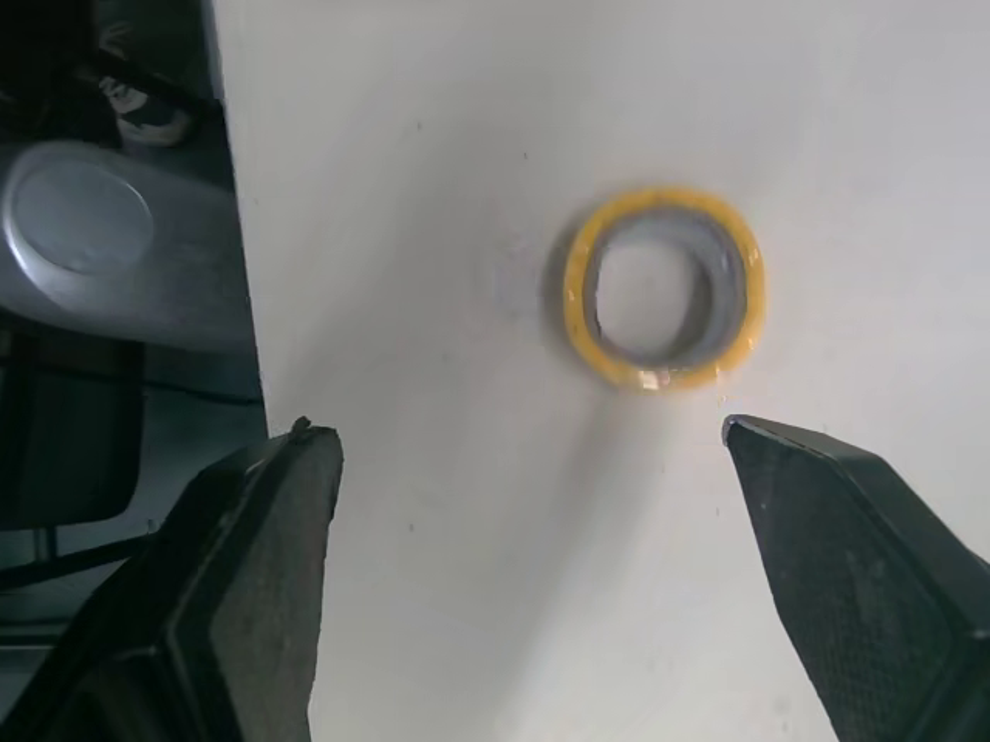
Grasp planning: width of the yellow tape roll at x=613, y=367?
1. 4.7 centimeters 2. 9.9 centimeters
1. 4.7 centimeters
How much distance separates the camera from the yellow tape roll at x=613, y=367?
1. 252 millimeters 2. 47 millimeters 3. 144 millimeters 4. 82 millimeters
3. 144 millimeters
